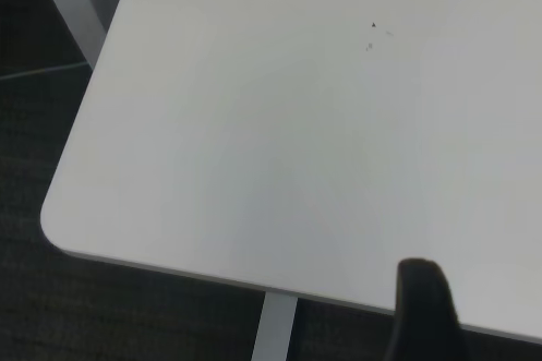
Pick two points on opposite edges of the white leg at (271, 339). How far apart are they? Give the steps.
Physical span ≈ 6.8 cm
Endpoints: (256, 337), (288, 343)
Apparent span = sqrt((288 - 256)^2 + (343 - 337)^2) = 33 px
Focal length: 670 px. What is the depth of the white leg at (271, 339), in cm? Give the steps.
Distance = focal length * physical span / apparent span = 670 * 6.8 / 33 = 138.1 cm
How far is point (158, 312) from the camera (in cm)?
142.1
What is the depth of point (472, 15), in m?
0.566
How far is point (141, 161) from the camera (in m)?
0.517
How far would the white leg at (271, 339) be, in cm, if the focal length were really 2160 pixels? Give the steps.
Distance = focal length * physical span / apparent span = 2160 * 6.8 / 33 = 445.1 cm
